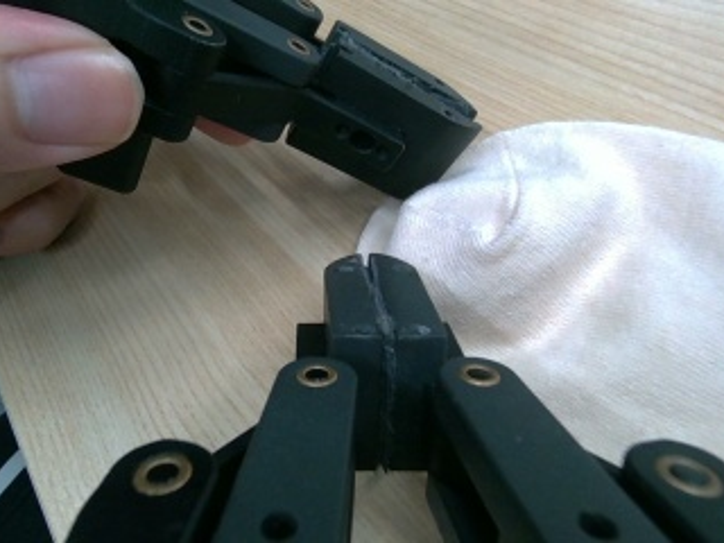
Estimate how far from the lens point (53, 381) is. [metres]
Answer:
0.119
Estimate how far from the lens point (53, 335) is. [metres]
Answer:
0.125
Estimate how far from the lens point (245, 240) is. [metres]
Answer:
0.131
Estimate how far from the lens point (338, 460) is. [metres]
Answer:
0.062
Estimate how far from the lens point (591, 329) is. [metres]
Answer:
0.098
